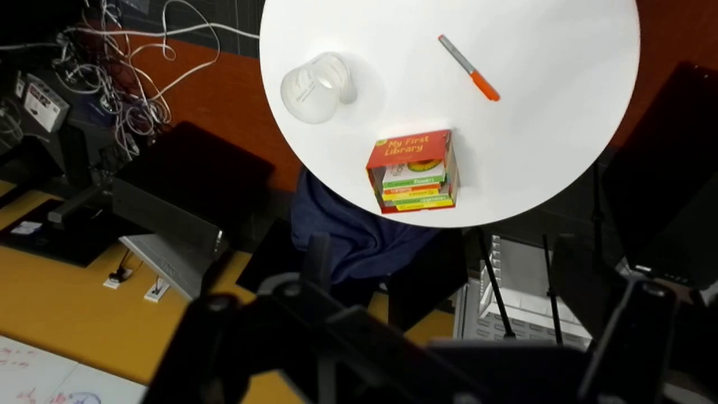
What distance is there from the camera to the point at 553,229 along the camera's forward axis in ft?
5.175

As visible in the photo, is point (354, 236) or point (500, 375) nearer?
point (500, 375)

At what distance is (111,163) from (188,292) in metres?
0.878

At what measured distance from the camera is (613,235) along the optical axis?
1.488 m

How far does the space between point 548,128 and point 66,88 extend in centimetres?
211.3

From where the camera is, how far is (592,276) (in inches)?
5.17

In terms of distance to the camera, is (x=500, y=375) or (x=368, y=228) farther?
(x=368, y=228)

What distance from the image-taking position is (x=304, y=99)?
25.48 inches

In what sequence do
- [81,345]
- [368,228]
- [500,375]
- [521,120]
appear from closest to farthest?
[500,375], [521,120], [368,228], [81,345]

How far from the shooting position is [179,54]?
1652mm

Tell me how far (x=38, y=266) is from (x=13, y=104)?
83.2 centimetres

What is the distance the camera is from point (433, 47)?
2.106 ft

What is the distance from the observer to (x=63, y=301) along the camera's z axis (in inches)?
72.66

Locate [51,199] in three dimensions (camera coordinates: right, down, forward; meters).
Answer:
(-1.710, -0.019, 2.272)

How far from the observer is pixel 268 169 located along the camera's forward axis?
1873mm

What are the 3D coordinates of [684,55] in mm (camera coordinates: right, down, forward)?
(963, -439, 1233)

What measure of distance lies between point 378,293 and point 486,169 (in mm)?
1306

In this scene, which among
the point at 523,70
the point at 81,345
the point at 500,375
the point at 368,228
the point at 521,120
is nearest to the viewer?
the point at 500,375

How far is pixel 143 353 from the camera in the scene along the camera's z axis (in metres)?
1.727

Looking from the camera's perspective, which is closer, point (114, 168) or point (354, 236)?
point (354, 236)

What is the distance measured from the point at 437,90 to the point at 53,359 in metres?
1.859

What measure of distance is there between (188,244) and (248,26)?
2.866 ft

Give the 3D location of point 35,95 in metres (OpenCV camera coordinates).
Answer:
(-1.521, -0.500, 1.925)
